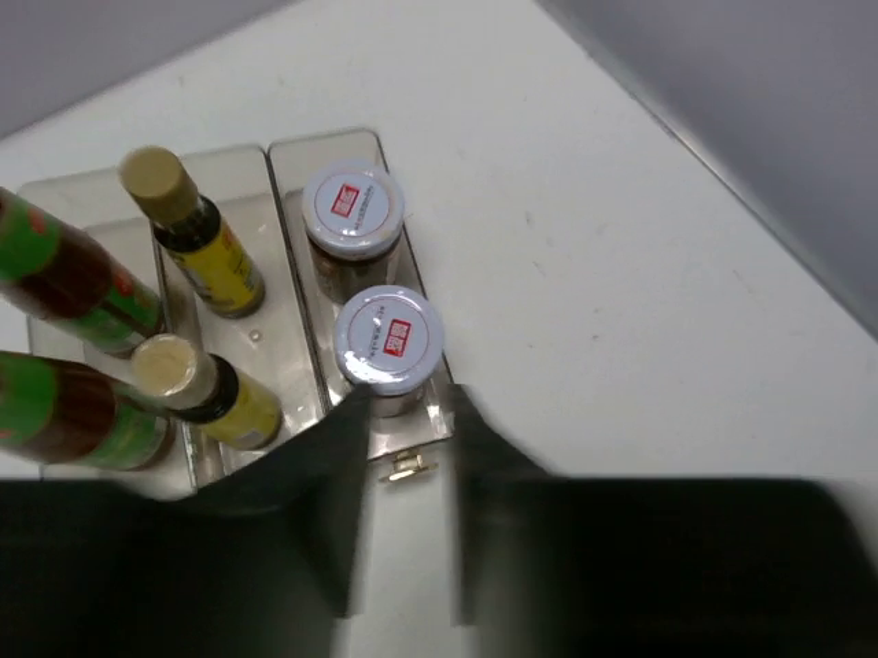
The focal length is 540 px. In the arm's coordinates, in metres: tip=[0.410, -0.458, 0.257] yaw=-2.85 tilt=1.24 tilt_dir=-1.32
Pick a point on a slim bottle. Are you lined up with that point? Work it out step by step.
Slim bottle: at (190, 226)
Where the gripper would land, going straight down: (382, 476)
Gap right in the picture ~ -0.110 m
Gap up in the picture ~ 0.114 m
Picture right, in the arm's axes = (cos(yaw), sin(yaw)) = (cos(-2.85), sin(-2.85)) = (-0.958, -0.287)
Picture up, in the arm's axes = (-sin(yaw), cos(yaw)) = (0.287, -0.958)
Move = gap right * picture right + gap up * picture up = -0.110 * (-0.958, -0.287) + 0.114 * (0.287, -0.958) = (0.138, -0.078) m
Goal = tip + move = (0.410, -0.458) + (0.138, -0.078) = (0.548, -0.536) m
Distance to move = sqrt(0.138**2 + (-0.078)**2) = 0.159 m
Lined up (within 0.02 m)? 0.159 >= 0.02, so no
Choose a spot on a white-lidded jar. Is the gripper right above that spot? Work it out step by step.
White-lidded jar: at (388, 328)
Where the gripper would land, going straight down: (382, 476)
Gap right in the picture ~ -0.003 m
Gap up in the picture ~ 0.071 m
Picture right, in the arm's axes = (cos(yaw), sin(yaw)) = (cos(-2.85), sin(-2.85)) = (-0.958, -0.287)
Picture up, in the arm's axes = (-sin(yaw), cos(yaw)) = (0.287, -0.958)
Move = gap right * picture right + gap up * picture up = -0.003 * (-0.958, -0.287) + 0.071 * (0.287, -0.958) = (0.023, -0.067) m
Goal = tip + move = (0.410, -0.458) + (0.023, -0.067) = (0.433, -0.525) m
Distance to move = sqrt(0.023**2 + (-0.067)**2) = 0.071 m
Lined up (within 0.02 m)? 0.071 >= 0.02, so no
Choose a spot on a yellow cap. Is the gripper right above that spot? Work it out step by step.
Yellow cap: at (157, 181)
Where the gripper would land, going straight down: (382, 476)
Gap right in the picture ~ -0.114 m
Gap up in the picture ~ 0.117 m
Picture right, in the arm's axes = (cos(yaw), sin(yaw)) = (cos(-2.85), sin(-2.85)) = (-0.958, -0.287)
Picture up, in the arm's axes = (-sin(yaw), cos(yaw)) = (0.287, -0.958)
Move = gap right * picture right + gap up * picture up = -0.114 * (-0.958, -0.287) + 0.117 * (0.287, -0.958) = (0.143, -0.079) m
Goal = tip + move = (0.410, -0.458) + (0.143, -0.079) = (0.553, -0.537) m
Distance to move = sqrt(0.143**2 + (-0.079)**2) = 0.163 m
Lined up (within 0.02 m)? 0.163 >= 0.02, so no
